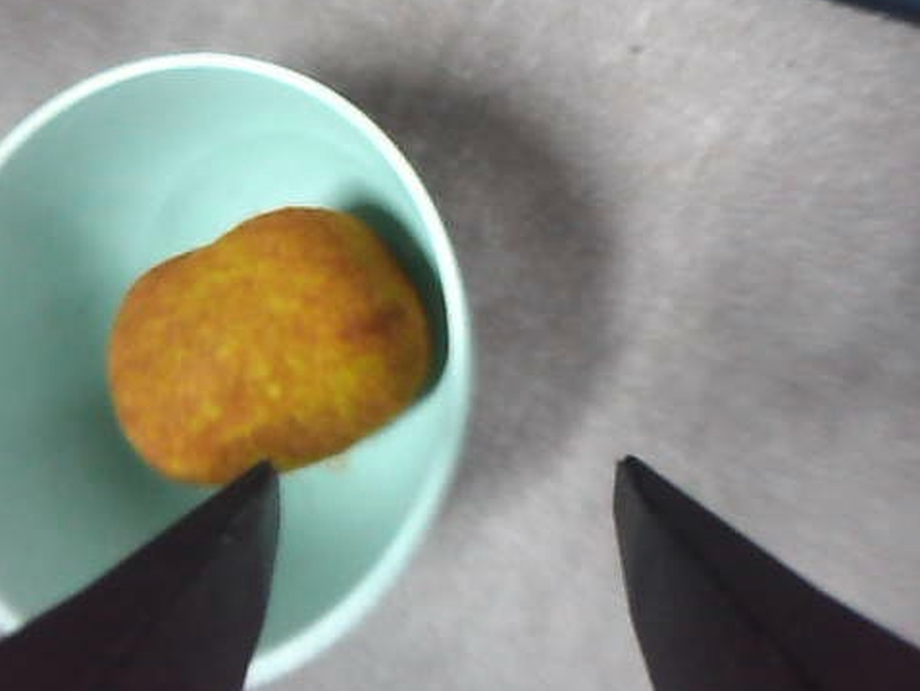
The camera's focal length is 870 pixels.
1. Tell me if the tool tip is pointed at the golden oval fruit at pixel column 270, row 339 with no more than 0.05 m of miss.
Yep
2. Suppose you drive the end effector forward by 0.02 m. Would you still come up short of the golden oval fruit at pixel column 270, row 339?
Yep
